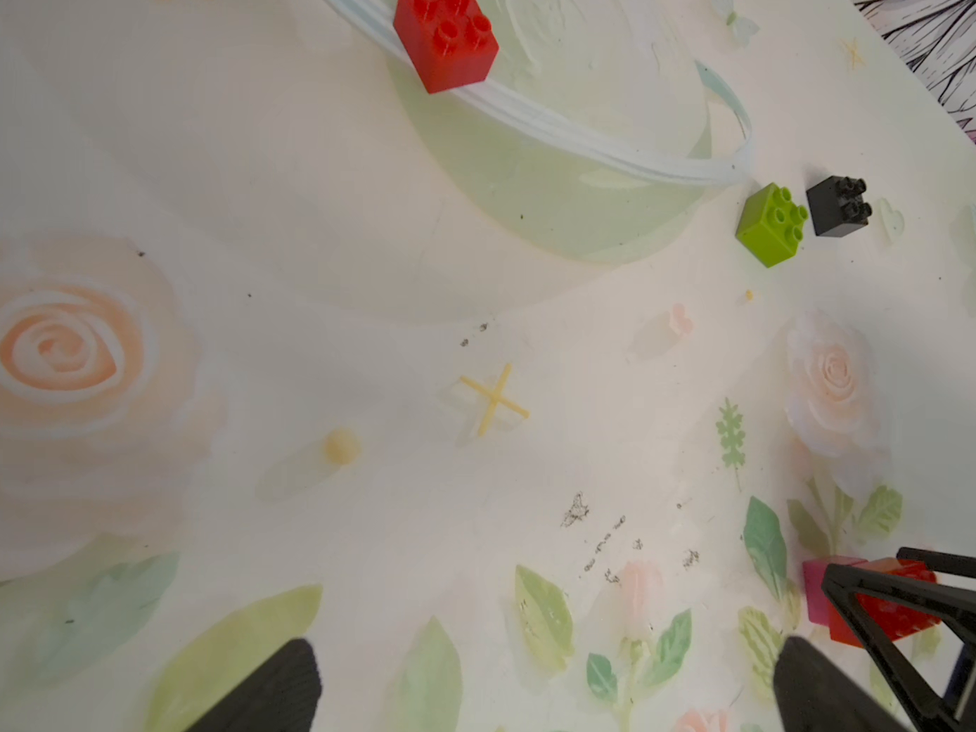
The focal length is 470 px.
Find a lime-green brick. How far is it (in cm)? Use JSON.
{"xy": [769, 230], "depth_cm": 28.0}
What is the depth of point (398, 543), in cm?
17.6
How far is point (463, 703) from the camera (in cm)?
17.8
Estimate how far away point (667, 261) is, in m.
0.261
